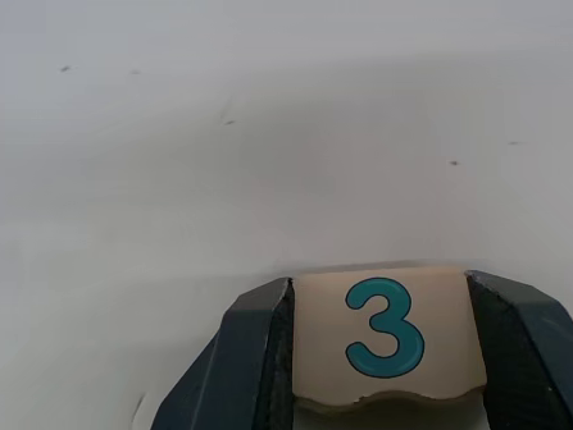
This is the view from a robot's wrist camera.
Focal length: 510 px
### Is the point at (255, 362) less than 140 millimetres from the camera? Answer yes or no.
Yes.

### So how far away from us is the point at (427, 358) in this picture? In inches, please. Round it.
Around 3 inches.

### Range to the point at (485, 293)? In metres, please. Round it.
It's roughly 0.08 metres from the lens.

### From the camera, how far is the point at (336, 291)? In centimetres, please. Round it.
Somewhere near 9 centimetres.

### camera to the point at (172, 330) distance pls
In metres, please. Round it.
Estimated at 0.11 metres.

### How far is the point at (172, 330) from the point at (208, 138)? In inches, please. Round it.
About 2 inches apart.

